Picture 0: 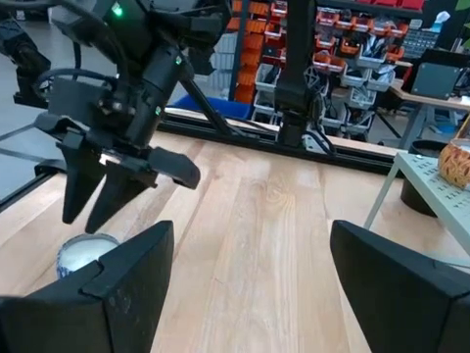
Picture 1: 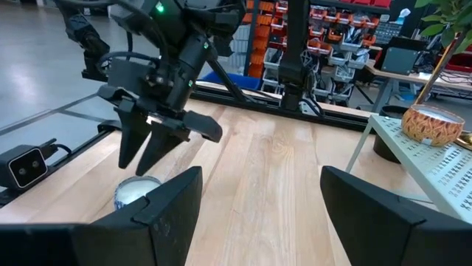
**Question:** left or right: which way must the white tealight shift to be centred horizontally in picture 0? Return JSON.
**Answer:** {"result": "right"}

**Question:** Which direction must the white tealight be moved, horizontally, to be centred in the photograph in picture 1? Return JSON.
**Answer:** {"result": "right"}

